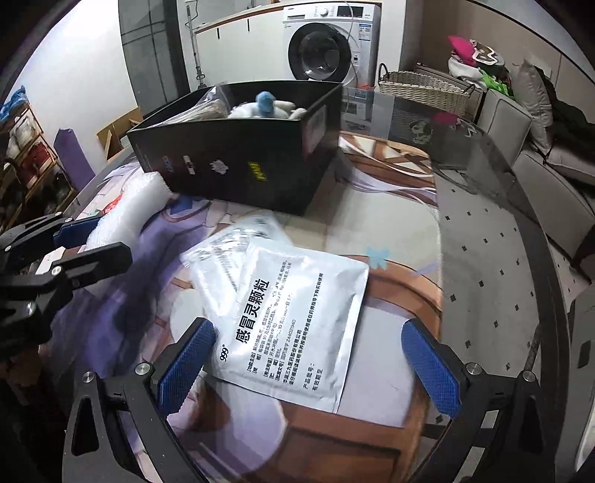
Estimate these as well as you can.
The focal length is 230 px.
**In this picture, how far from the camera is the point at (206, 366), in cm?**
10.2 centimetres

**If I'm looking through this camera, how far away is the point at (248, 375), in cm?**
9.9 centimetres

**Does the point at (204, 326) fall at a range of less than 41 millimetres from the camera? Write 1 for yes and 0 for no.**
0

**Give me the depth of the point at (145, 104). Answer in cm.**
135.1 centimetres

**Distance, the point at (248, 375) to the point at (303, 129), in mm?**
132 millimetres

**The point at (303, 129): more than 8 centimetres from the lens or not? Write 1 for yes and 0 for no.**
1

